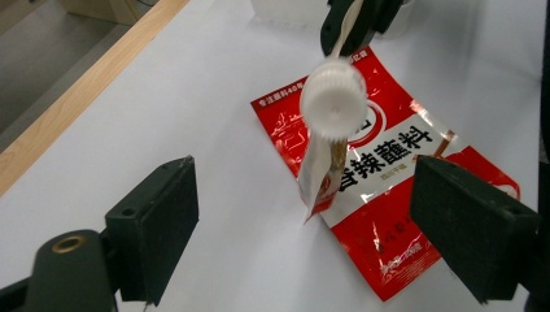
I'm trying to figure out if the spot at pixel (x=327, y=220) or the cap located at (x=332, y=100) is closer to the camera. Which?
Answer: The cap located at (x=332, y=100).
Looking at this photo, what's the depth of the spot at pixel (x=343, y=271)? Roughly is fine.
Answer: 229 millimetres.
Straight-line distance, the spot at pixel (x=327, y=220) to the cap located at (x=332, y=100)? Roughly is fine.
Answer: 175 millimetres.
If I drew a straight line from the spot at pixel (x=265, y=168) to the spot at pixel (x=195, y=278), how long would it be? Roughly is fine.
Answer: 119 millimetres.
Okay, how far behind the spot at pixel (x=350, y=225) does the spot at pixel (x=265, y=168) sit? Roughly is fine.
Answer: 50 millimetres.
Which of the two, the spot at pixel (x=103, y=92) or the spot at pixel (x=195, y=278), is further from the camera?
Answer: The spot at pixel (x=103, y=92).
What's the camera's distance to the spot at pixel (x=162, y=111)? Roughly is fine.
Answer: 346 millimetres.
